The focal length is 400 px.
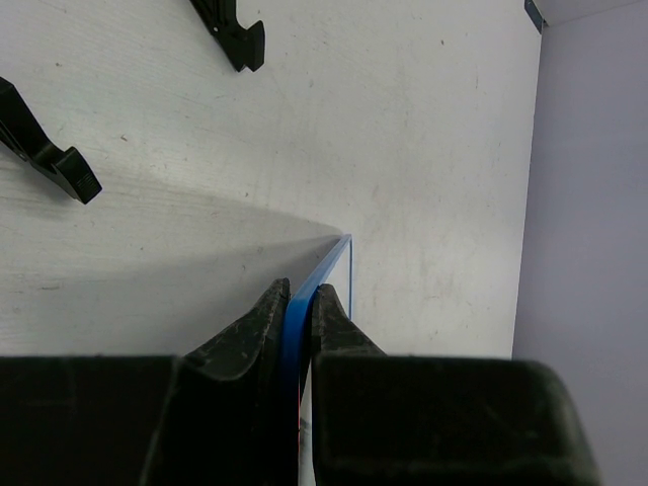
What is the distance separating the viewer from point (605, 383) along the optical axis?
0.72m

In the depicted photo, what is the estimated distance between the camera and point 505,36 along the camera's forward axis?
2.107 ft

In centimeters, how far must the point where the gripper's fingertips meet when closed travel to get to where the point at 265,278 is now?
17.7

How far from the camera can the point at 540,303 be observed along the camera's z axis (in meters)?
0.80

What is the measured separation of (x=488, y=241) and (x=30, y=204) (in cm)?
62.5

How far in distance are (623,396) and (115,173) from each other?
87.1 cm

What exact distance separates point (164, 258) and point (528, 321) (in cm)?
78.2

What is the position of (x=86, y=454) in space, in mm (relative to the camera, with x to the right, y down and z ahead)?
(-18, 16, 30)

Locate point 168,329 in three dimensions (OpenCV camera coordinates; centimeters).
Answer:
(-9.9, 5.6, 26.6)

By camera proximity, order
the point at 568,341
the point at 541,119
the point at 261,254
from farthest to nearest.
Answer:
the point at 541,119
the point at 568,341
the point at 261,254

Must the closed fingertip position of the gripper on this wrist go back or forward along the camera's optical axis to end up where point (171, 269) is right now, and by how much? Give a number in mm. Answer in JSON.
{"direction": "forward", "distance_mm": 115}

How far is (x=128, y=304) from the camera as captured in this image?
0.25 m

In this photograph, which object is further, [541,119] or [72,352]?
[541,119]

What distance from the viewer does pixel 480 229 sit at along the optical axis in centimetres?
62.7

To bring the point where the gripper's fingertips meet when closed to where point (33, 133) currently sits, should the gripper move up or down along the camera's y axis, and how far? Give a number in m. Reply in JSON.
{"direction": "up", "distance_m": 0.071}

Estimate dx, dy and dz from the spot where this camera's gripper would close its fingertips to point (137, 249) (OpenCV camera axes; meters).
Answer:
(-0.107, -0.015, 0.098)

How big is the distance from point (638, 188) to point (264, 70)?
2.396 ft

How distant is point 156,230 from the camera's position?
255mm

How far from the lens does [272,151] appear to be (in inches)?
12.52

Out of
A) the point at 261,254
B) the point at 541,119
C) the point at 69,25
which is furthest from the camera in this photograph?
the point at 541,119

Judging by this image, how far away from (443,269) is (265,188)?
1.067ft

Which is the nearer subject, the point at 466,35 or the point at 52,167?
the point at 52,167

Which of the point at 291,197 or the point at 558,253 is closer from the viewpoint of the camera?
the point at 291,197

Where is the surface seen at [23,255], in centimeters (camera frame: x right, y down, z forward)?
(-15.3, 0.5, 20.5)

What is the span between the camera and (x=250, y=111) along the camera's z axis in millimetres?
300

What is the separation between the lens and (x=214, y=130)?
0.28 metres

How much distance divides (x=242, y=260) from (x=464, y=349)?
1.474 ft
